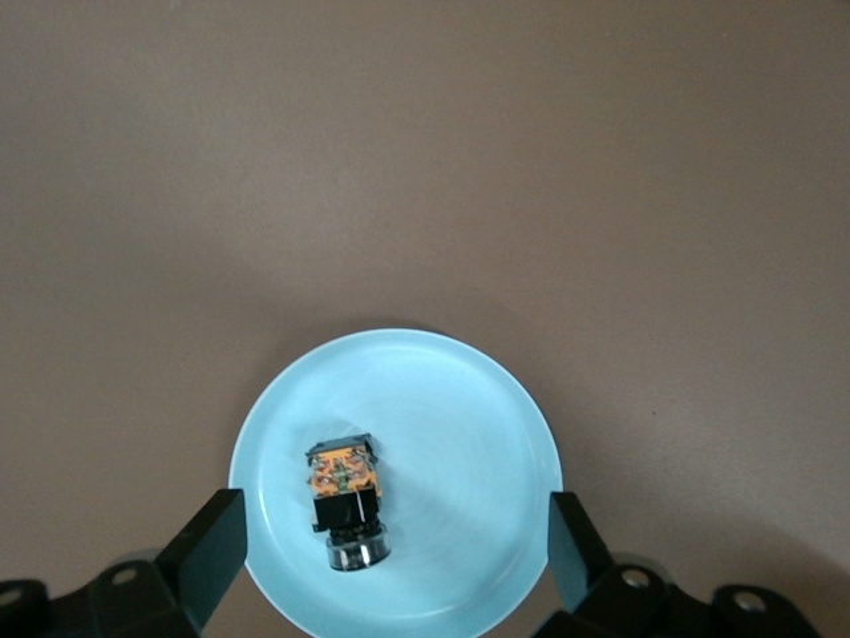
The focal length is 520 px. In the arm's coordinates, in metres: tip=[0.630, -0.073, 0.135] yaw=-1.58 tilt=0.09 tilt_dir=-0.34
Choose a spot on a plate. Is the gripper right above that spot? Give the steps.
Plate: pixel (466, 439)
Where the gripper would land: (405, 430)
Gap right in the image ~ 0.036 m
Gap up in the image ~ -0.006 m
Image right, in the arm's axes = (cos(yaw), sin(yaw)) = (cos(-1.58), sin(-1.58)) = (-0.009, -1.000)
Image up, in the arm's axes = (-sin(yaw), cos(yaw)) = (1.000, -0.009)
Move = gap right * image right + gap up * image up = 0.036 * (-0.009, -1.000) + (-0.006) * (1.000, -0.009) = (-0.006, -0.036) m
New position = tip + move = (0.630, -0.073) + (-0.006, -0.036) = (0.624, -0.109) m
Length of the move = sqrt((-0.006)**2 + (-0.036)**2) = 0.036 m
Lined up (within 0.02 m)? 0.036 >= 0.02, so no
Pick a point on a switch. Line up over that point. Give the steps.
Switch: pixel (345, 489)
Where the gripper would land: (405, 430)
Gap right in the image ~ -0.032 m
Gap up in the image ~ -0.025 m
Image right, in the arm's axes = (cos(yaw), sin(yaw)) = (cos(-1.58), sin(-1.58)) = (-0.009, -1.000)
Image up, in the arm's axes = (-sin(yaw), cos(yaw)) = (1.000, -0.009)
Move = gap right * image right + gap up * image up = -0.032 * (-0.009, -1.000) + (-0.025) * (1.000, -0.009) = (-0.025, 0.032) m
New position = tip + move = (0.630, -0.073) + (-0.025, 0.032) = (0.605, -0.041) m
Length of the move = sqrt((-0.025)**2 + 0.032**2) = 0.041 m
Lined up to begin with (within 0.02 m)? 0.041 >= 0.02, so no
